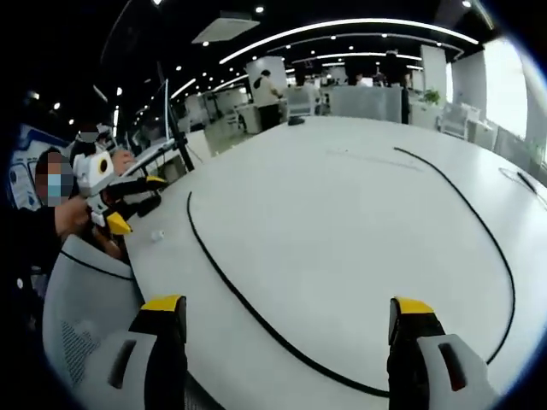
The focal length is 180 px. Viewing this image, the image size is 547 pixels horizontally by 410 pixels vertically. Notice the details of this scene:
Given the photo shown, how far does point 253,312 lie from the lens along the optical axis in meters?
0.185

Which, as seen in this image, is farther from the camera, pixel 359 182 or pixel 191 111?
pixel 191 111

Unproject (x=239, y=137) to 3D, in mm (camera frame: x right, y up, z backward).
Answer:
(-962, 1733, -3935)

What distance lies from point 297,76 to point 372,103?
293.5 centimetres

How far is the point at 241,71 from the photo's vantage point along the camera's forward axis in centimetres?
462.2

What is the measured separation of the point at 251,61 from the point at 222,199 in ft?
20.213

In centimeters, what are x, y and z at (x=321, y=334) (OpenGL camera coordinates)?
(4.2, -12.6, -15.1)

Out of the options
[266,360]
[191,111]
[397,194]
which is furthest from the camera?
[191,111]

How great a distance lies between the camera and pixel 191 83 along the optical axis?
409.0 cm

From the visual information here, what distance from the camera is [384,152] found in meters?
0.459

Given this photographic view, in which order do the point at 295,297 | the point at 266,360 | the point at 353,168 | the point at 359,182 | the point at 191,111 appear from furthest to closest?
the point at 191,111, the point at 353,168, the point at 359,182, the point at 295,297, the point at 266,360

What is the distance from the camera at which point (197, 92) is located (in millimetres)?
4466

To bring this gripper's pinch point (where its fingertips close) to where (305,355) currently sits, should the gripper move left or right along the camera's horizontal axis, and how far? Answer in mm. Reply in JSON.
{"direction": "right", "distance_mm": 20}

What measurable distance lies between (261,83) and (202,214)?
138.83 inches

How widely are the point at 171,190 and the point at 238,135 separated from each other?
4067 mm

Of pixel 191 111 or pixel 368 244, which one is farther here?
pixel 191 111

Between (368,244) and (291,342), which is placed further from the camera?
(368,244)

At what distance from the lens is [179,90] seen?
13.142ft

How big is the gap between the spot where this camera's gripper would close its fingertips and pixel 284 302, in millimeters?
78

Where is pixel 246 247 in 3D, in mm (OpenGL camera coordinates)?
(-53, -56, -273)

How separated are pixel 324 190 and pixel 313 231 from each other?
4.66 inches

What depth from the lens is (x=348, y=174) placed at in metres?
0.390

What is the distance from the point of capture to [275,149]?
61.6 cm

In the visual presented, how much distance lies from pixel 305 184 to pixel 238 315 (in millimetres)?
294

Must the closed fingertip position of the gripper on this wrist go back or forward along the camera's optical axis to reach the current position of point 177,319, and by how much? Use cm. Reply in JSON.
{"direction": "back", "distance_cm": 5.8}

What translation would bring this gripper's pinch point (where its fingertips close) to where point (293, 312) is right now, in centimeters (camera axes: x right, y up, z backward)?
(1.0, -5.0, -5.3)

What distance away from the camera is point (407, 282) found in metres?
0.168
